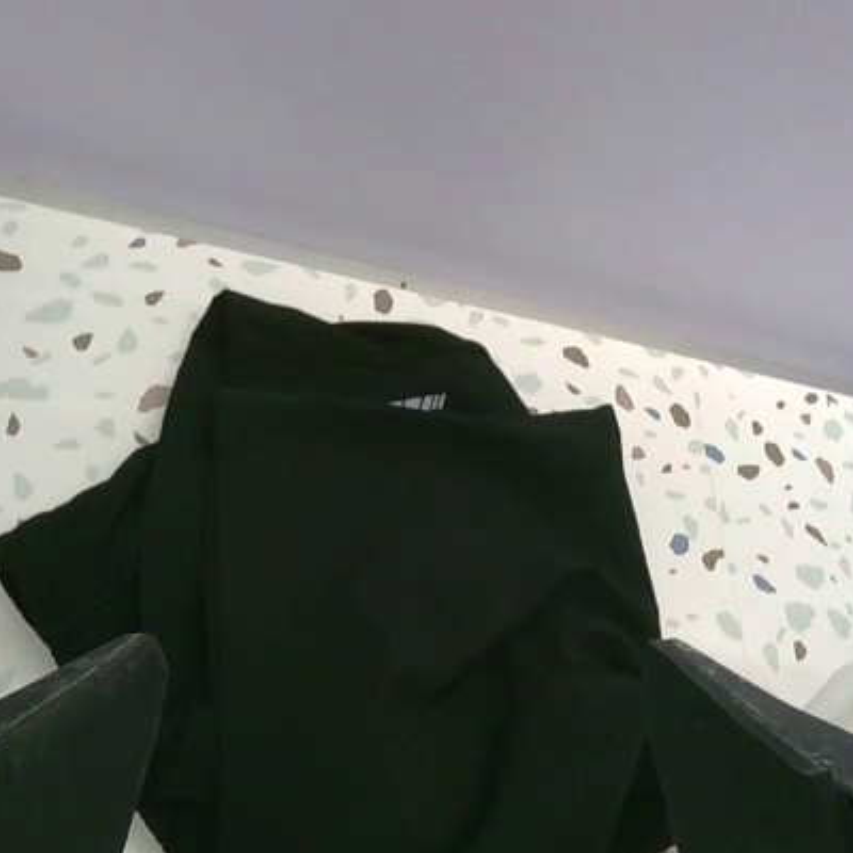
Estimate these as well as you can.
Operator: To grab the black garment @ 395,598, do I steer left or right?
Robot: left
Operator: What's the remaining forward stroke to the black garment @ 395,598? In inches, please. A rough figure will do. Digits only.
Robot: 5
